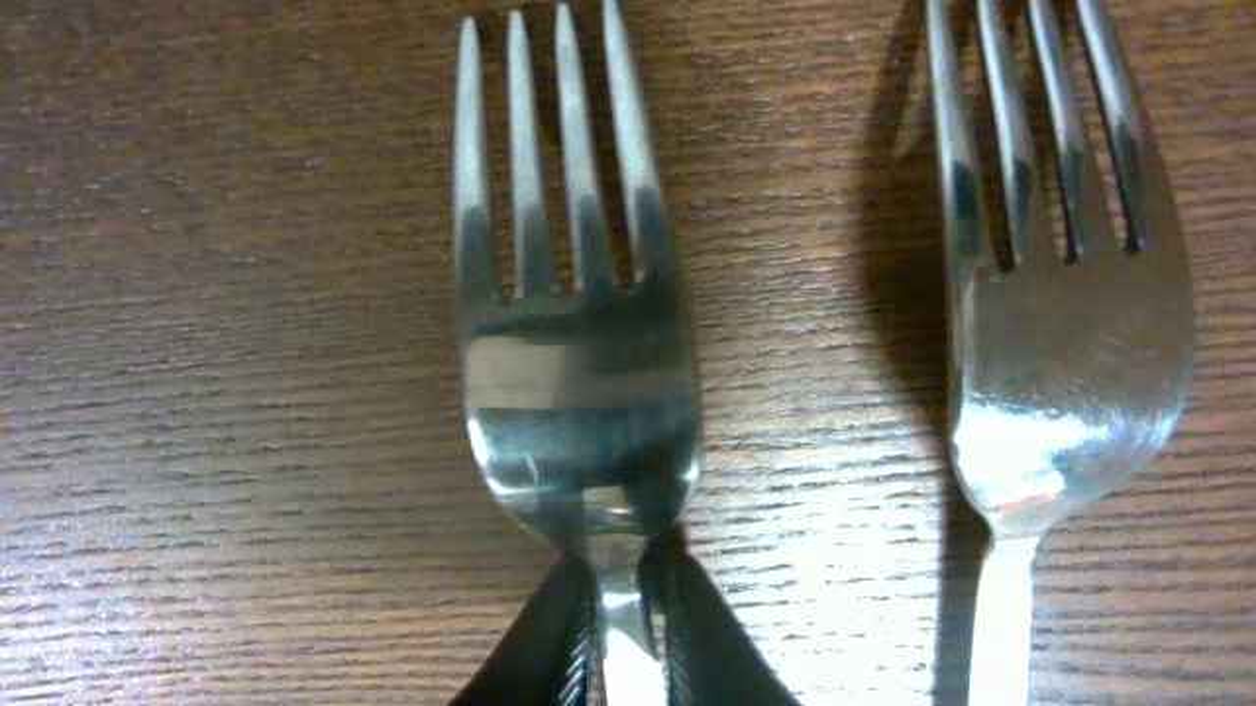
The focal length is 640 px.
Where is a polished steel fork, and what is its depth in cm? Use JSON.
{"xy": [1070, 324], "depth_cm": 7.0}
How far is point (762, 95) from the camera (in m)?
0.079
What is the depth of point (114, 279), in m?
0.085
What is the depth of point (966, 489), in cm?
7.8
